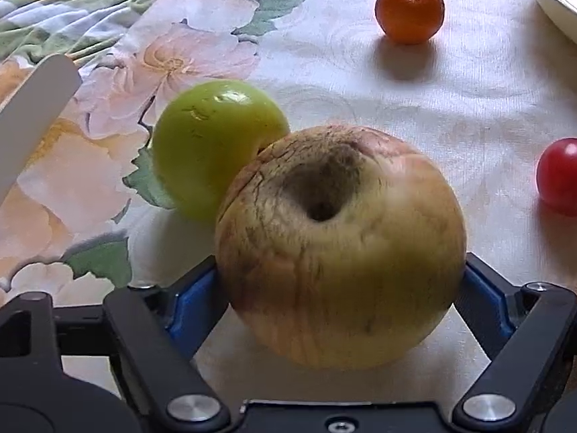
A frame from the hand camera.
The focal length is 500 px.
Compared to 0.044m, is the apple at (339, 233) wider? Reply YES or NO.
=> YES
